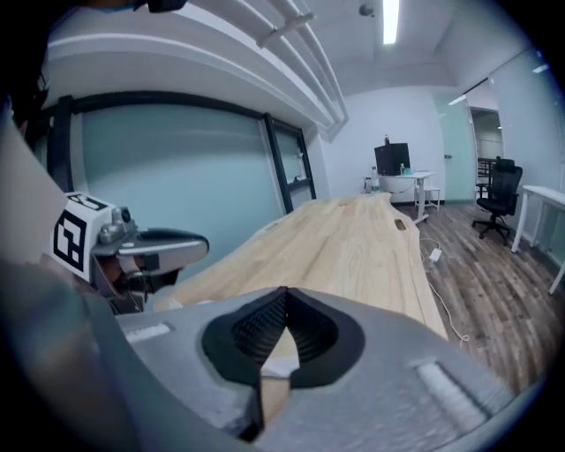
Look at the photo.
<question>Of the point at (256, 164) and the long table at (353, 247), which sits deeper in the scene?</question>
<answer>the point at (256, 164)</answer>
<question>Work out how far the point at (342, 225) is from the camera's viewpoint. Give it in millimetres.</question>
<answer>about 602 millimetres</answer>
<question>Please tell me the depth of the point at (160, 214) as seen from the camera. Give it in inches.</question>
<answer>about 24.4 inches</answer>
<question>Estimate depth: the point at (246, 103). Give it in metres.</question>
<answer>about 0.977 metres</answer>
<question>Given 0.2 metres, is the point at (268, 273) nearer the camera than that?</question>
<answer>no</answer>
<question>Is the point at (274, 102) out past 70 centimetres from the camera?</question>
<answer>yes</answer>
